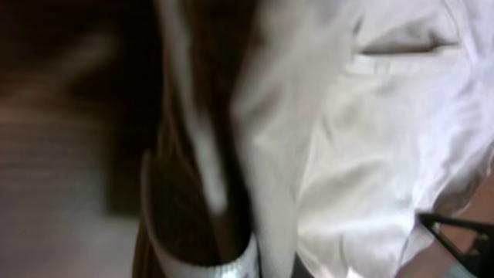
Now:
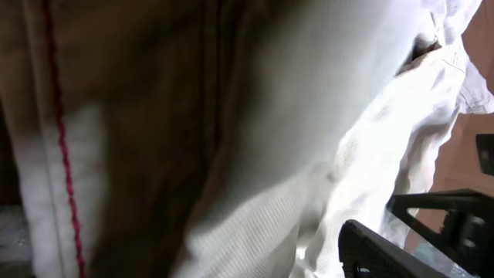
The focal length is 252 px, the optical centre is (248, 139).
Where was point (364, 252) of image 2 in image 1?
on the gripper
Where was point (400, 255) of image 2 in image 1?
on the gripper
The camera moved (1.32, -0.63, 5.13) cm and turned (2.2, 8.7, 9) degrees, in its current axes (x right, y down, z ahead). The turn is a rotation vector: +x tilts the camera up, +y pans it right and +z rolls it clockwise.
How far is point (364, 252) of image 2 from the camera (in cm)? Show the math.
Match in image 1: it moves with the camera, so can't triangulate
Estimated depth ≈ 7.7 cm
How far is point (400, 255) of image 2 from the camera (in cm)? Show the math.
Match in image 1: it moves with the camera, so can't triangulate
Estimated depth ≈ 6.6 cm
